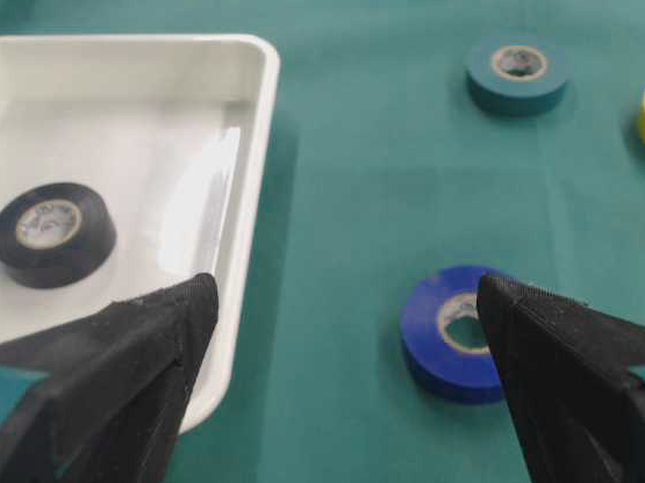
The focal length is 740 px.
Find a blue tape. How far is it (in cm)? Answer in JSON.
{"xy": [515, 96], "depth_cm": 49.3}
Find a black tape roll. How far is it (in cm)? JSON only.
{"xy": [52, 236], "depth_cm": 43.2}
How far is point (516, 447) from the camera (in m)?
0.363
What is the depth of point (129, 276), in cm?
43.5
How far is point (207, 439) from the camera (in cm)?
37.2
